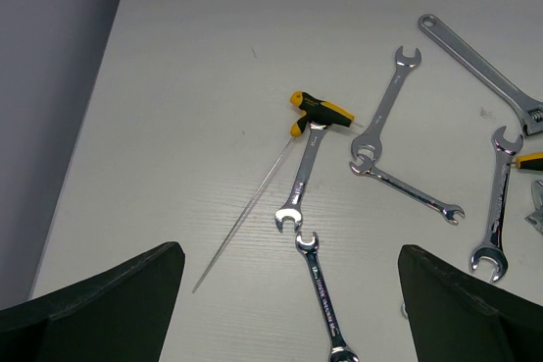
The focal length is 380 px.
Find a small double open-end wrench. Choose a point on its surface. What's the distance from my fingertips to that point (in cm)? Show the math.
Where the fingertips would meet: pixel (288, 252), depth ~ 14.9 cm
Small double open-end wrench: pixel (365, 168), depth ~ 42.5 cm
Ahead = object depth - fingertip depth = 42.5 - 14.9 = 27.6 cm
Right of the fingertips ~ 7.4 cm
Down from the fingertips ~ -6.1 cm
Distance = sqrt(ahead**2 + right**2 + down**2) = sqrt(27.6**2 + 7.4**2 + (-6.1)**2) = 29.2 cm
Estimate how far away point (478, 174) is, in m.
0.424
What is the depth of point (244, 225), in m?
0.408
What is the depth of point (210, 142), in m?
0.440
